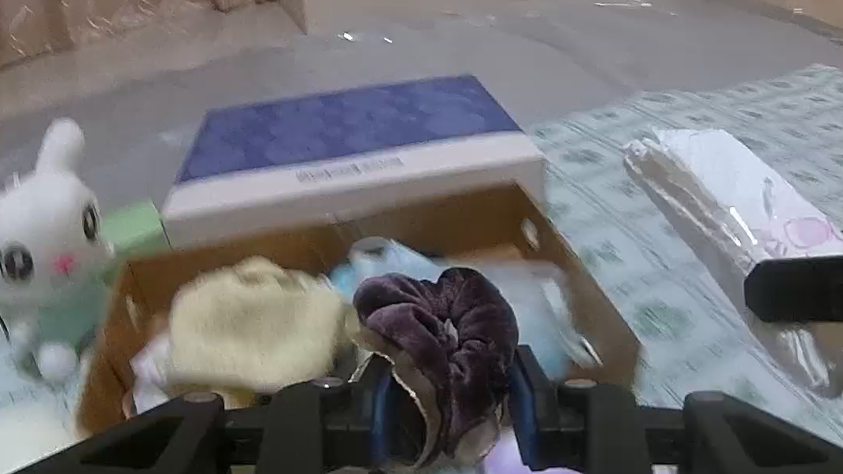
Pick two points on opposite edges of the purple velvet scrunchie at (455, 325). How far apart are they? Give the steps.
Actual size: about 4.0 cm
Opposite edges: (415, 279), (496, 416)
Apparent size = sqrt((496 - 415)^2 + (416 - 279)^2) = 159 px
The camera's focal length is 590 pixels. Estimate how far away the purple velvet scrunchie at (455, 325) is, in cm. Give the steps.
Depth = focal length * actual size / apparent size = 590 * 4.0 / 159 = 14.8 cm
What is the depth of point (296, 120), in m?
0.655
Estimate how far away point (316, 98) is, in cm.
71.8
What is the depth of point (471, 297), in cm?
14.6
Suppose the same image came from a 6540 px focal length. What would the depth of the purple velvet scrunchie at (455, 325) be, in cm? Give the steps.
Depth = focal length * actual size / apparent size = 6540 * 4.0 / 159 = 164.5 cm
